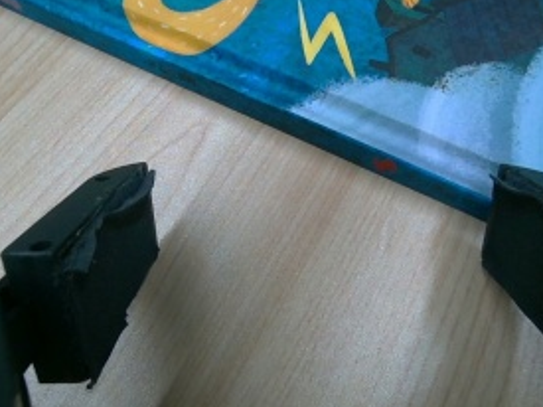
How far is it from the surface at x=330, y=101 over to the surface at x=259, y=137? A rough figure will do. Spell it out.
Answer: two centimetres
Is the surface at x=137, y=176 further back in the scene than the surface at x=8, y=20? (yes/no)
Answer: no
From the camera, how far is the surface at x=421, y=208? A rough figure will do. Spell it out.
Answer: ten centimetres
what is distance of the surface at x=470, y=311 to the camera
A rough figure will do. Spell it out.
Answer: nine centimetres
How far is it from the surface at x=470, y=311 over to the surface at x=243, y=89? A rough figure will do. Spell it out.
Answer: seven centimetres
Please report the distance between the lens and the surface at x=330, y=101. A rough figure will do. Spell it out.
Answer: ten centimetres
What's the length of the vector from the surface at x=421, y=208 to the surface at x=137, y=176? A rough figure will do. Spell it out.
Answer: six centimetres
